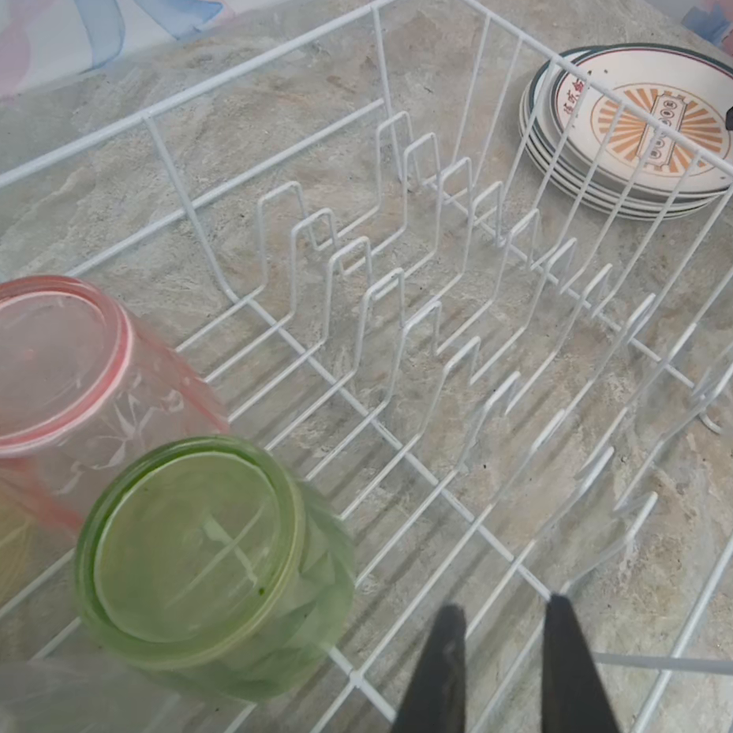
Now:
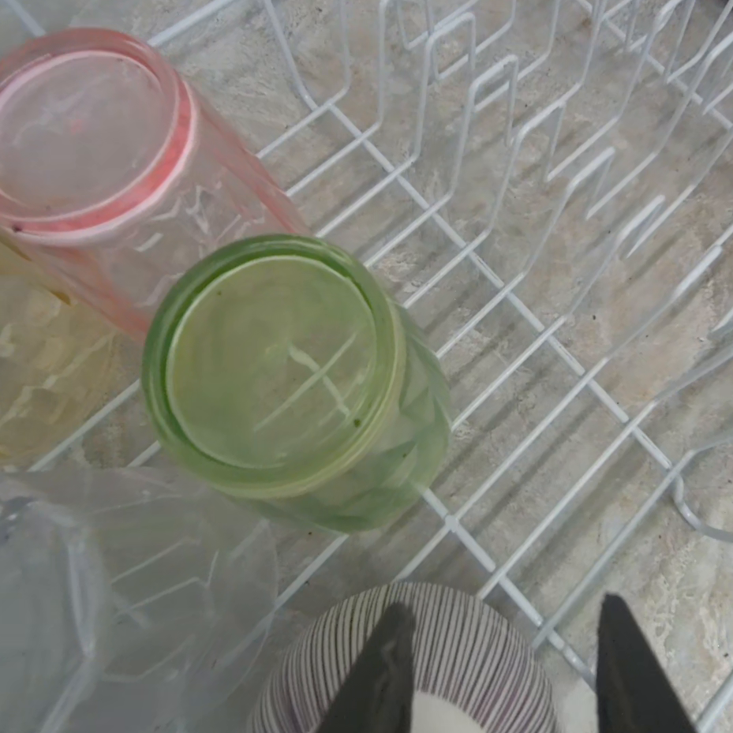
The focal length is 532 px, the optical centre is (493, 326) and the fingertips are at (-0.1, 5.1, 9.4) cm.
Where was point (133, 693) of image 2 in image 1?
out of view
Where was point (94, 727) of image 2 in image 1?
out of view
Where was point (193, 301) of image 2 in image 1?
[122, 498]
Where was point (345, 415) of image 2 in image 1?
[253, 583]
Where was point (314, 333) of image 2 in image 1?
[227, 508]
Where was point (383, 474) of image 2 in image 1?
[286, 635]
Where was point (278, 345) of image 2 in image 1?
[195, 527]
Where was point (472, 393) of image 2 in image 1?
[376, 547]
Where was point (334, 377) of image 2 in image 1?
[245, 548]
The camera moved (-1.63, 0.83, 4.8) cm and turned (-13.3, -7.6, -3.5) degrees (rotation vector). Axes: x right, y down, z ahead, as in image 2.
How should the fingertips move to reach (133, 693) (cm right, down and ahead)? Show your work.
Match in image 1: out of view, so can't triangulate
Depth by eye ≈ 12.8 cm
Right of the camera ≈ -8.7 cm
Down from the camera ≈ 8.3 cm
Offset = (right, down, depth) - fingertips = (-8.7, 8.3, 12.8) - (-0.1, 5.1, 9.4) = (-8.6, 3.2, 3.4) cm
Between the fingers? no
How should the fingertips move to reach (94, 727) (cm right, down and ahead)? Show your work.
Match in image 1: out of view, so can't triangulate
Depth by eye ≈ 11.8 cm
Right of the camera ≈ -8.9 cm
Down from the camera ≈ 8.3 cm
Offset = (right, down, depth) - fingertips = (-8.9, 8.3, 11.8) - (-0.1, 5.1, 9.4) = (-8.8, 3.2, 2.4) cm
Between the fingers? no
